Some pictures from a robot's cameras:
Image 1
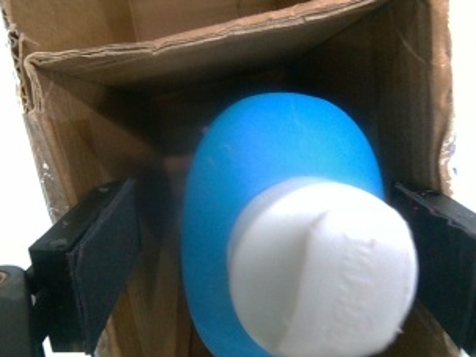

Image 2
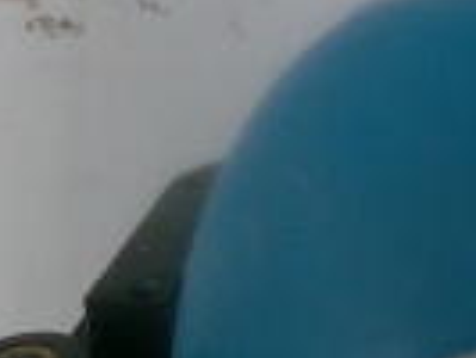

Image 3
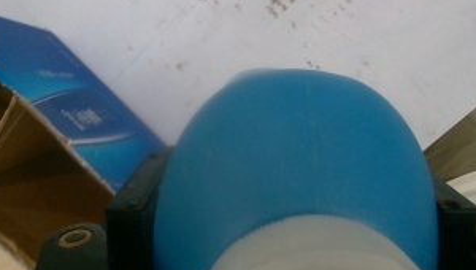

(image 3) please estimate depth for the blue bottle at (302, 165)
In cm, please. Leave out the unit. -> 7.1
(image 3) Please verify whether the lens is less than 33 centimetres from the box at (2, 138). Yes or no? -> Yes.
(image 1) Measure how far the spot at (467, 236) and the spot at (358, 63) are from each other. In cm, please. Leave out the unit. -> 8.0
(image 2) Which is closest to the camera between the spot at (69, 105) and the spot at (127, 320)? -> spot at (127, 320)
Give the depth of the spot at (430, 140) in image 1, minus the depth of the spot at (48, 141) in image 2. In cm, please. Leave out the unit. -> -13.0
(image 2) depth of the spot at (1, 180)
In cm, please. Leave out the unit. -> 22.9
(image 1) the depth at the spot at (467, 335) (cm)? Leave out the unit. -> 7.1
